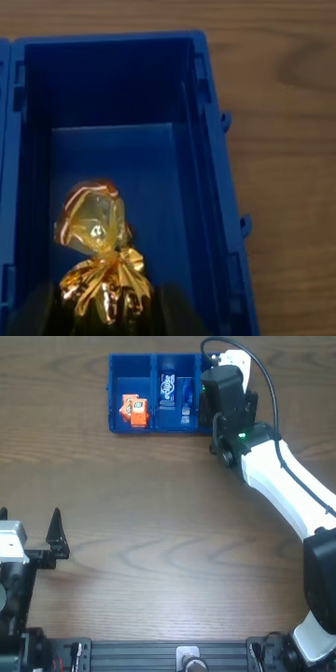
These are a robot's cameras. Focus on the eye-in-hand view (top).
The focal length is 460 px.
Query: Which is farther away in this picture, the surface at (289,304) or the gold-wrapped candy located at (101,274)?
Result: surface at (289,304)
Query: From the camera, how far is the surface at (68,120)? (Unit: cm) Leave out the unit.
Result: 28.4
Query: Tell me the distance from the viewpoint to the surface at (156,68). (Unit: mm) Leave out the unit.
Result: 252
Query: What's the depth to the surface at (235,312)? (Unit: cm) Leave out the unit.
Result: 18.3
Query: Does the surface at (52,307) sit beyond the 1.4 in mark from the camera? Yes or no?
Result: Yes
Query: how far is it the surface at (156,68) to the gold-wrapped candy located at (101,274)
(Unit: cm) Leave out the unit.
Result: 17.6
